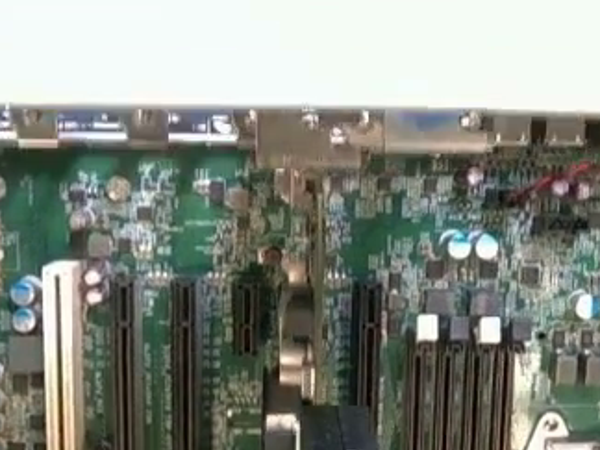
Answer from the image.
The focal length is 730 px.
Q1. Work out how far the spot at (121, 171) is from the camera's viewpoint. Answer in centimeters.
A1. 24.4

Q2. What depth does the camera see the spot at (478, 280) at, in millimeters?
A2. 253

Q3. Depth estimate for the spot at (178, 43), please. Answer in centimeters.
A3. 9.1

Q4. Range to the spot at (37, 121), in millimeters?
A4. 133

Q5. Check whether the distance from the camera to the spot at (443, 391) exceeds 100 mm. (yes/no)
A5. Yes

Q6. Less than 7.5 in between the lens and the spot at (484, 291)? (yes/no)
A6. No

